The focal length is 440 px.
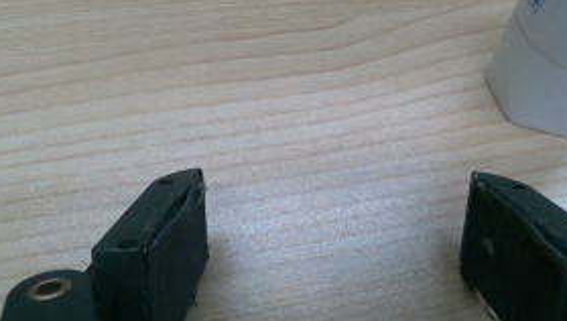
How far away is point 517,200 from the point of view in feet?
0.254

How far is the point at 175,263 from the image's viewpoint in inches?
2.96

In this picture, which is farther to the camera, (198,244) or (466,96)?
(466,96)

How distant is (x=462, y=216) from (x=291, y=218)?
4.4cm

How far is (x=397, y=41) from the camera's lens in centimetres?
14.5

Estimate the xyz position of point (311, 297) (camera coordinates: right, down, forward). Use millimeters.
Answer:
(7, 32, 101)

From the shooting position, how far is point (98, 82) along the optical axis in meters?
0.137

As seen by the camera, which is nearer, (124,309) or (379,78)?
(124,309)

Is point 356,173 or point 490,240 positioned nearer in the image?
point 490,240

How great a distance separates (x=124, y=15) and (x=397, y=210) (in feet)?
0.365

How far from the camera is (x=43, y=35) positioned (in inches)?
5.81

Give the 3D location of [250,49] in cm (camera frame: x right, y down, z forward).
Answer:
(-1.0, -3.5, 14.3)

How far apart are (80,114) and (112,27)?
3.7 cm

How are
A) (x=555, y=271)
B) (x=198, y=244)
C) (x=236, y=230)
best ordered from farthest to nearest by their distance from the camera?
(x=236, y=230), (x=198, y=244), (x=555, y=271)

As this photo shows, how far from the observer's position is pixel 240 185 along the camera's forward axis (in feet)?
0.385

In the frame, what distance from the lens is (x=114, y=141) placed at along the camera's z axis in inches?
4.92

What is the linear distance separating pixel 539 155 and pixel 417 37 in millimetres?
54

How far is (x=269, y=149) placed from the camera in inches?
4.85

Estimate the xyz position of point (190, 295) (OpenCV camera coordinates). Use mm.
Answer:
(-17, 25, 82)

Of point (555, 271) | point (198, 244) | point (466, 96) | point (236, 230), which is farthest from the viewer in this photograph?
point (466, 96)

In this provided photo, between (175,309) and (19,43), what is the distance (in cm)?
11.7

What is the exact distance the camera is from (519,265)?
7.3 centimetres

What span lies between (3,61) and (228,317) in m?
0.110
